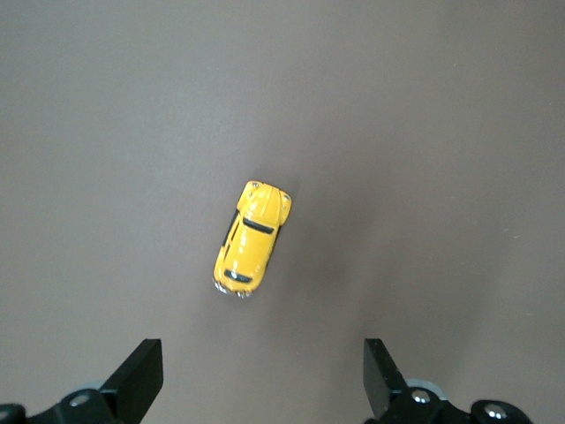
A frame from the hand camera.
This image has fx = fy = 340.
Looking at this photo, what's the depth of the surface at (425, 305), in millimetres? Tell me briefly. Answer: That's 367 mm.
Camera distance of the surface at (374, 139), in millimetres? Tell me briefly. Answer: Depth: 341 mm.
Which is nearer in depth, the surface at (1, 224) or the surface at (364, 403)? Tell me briefly. Answer: That would be the surface at (1, 224).
the depth at the surface at (310, 52), in millimetres? Tell me briefly. Answer: About 325 mm from the camera.
What is the distance between the camera and the surface at (548, 140), in millimetres? Tell me briefly. Answer: Close to 364 mm.
how far away is the surface at (236, 176) from the camera in this shot
In millimetres, please. Tell me briefly. Answer: Around 329 mm.
Based on this photo, what's the distance between the surface at (1, 224) and the surface at (548, 140), in millimetres? Tell me briefly. Answer: Roughly 550 mm in a straight line.
